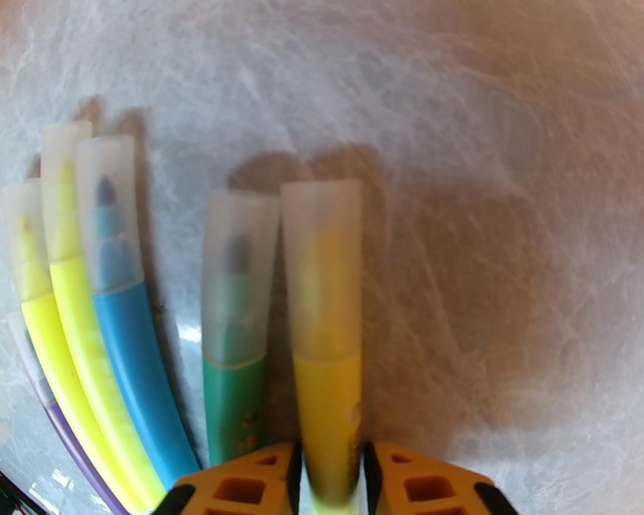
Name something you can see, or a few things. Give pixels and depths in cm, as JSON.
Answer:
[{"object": "yellow pen", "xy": [327, 398], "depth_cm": 7.0}]

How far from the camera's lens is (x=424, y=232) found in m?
0.071

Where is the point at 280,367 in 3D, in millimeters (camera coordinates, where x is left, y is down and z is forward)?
(11, 22, 82)

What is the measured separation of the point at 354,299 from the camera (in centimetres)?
6.7

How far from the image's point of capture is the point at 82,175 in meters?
0.061

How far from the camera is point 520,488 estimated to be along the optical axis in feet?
0.314

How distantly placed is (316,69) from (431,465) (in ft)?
0.313

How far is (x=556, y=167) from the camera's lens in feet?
0.210

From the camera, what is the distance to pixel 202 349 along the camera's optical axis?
0.246 ft

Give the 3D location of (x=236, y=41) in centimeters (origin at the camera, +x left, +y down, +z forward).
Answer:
(2.0, -5.4, 6.0)

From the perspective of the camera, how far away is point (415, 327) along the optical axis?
0.077m

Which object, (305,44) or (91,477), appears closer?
(305,44)

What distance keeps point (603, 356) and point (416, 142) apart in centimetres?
9.0

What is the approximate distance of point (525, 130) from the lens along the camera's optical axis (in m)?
0.062

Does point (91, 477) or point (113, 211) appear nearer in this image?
point (113, 211)

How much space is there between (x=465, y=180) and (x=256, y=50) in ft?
0.180

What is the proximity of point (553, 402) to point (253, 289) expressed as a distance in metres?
0.096
